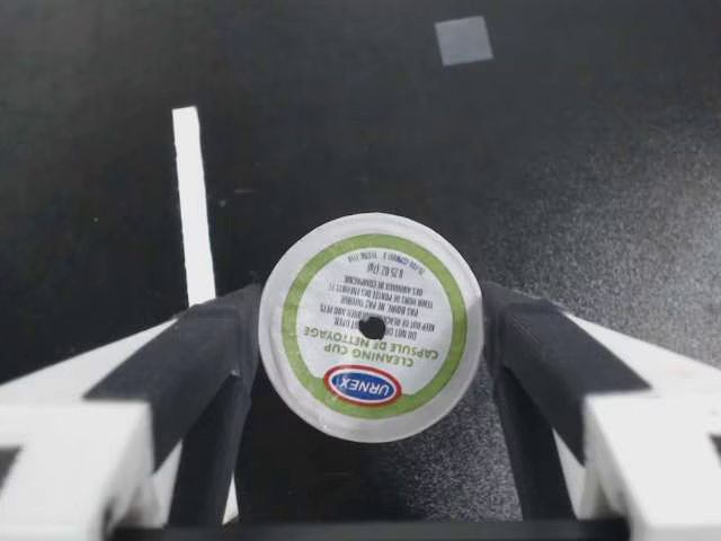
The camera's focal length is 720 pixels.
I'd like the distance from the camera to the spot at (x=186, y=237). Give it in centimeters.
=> 23.9
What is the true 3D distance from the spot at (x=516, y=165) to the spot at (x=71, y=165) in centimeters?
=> 15.2
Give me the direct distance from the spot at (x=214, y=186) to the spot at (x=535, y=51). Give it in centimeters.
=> 12.2
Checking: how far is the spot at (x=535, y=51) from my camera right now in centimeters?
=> 25.5
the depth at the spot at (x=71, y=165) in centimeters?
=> 24.7
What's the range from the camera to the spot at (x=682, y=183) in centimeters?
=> 24.2
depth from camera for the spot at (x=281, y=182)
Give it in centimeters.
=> 24.4
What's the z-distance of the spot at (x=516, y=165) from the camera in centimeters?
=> 24.4
